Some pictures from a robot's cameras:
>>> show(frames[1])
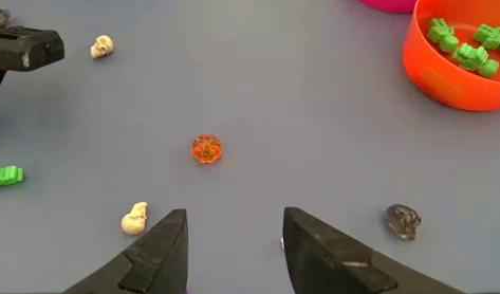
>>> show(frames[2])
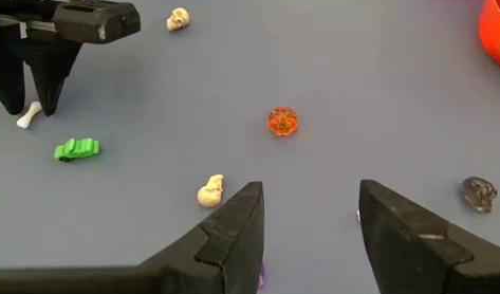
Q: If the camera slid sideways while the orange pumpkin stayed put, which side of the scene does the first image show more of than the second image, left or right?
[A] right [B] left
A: [A] right
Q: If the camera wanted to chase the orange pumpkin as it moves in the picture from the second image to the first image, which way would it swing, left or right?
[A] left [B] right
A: [A] left
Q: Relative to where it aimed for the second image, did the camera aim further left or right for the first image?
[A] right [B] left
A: [A] right
